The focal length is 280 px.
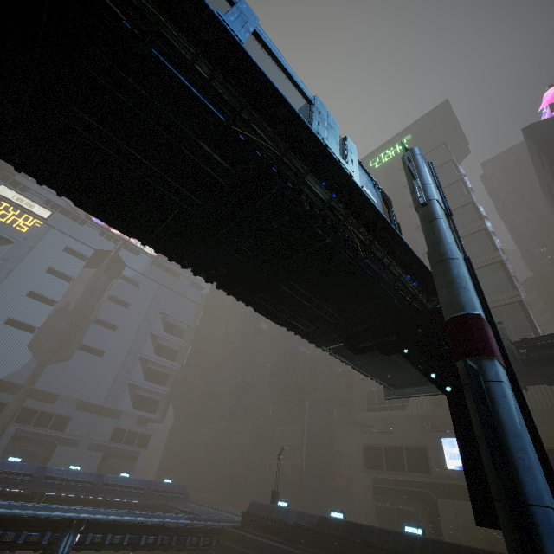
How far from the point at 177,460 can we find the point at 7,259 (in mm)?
53597

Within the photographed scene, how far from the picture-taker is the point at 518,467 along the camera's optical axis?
4871 mm

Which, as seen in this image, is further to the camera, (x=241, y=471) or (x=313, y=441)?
(x=241, y=471)

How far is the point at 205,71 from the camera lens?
460 cm

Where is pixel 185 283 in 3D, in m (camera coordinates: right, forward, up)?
(-26.15, 79.31, -1.86)

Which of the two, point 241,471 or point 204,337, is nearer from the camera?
point 241,471

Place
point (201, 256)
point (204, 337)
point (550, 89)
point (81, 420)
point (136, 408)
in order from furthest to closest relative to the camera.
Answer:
point (204, 337) > point (136, 408) > point (81, 420) > point (550, 89) > point (201, 256)

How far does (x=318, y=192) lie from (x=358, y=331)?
555cm

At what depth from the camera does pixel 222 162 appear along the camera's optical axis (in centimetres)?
541

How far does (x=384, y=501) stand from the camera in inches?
1202

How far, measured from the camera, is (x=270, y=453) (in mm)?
44125

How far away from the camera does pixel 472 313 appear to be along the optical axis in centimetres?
669

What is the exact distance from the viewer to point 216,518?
29031 mm

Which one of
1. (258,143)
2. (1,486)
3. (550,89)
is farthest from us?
(550,89)

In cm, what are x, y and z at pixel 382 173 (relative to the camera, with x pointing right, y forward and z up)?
(2346, 6178, 2307)

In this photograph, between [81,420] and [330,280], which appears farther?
[81,420]

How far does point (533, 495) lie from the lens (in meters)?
4.62

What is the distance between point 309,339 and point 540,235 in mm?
91527

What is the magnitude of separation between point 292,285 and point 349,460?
147 feet

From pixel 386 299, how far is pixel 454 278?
1.83 meters

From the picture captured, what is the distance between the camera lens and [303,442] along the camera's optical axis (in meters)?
40.8

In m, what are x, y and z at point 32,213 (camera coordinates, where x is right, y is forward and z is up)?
(-52.06, 58.97, 13.54)

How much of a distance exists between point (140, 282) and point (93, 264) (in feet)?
47.7
